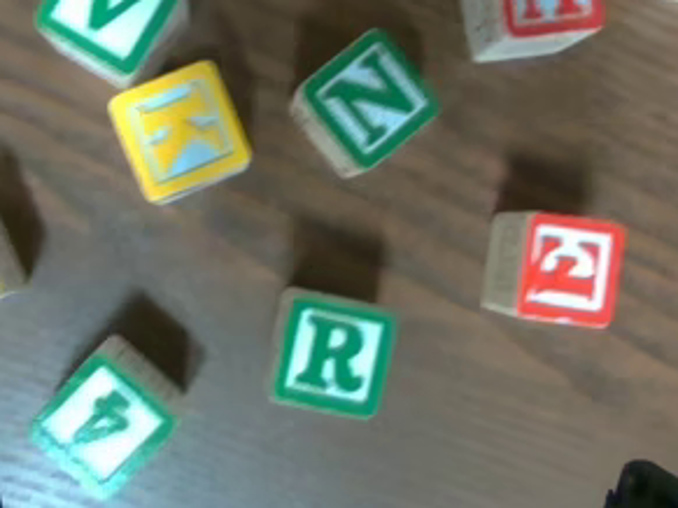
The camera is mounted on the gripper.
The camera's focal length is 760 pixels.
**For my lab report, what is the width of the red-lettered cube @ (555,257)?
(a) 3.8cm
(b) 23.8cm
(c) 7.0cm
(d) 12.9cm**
(a) 3.8cm

